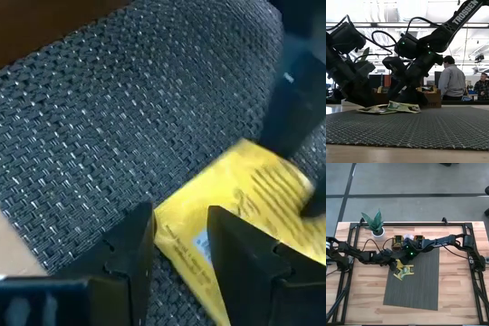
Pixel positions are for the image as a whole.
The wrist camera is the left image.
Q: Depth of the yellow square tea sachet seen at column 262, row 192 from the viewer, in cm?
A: 11.7 cm
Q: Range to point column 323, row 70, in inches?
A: 4.3 in
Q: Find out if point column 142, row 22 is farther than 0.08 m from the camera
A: yep
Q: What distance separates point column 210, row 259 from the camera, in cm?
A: 10.3 cm
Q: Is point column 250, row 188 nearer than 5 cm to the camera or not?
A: nope
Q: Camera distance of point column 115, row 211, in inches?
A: 3.9 in
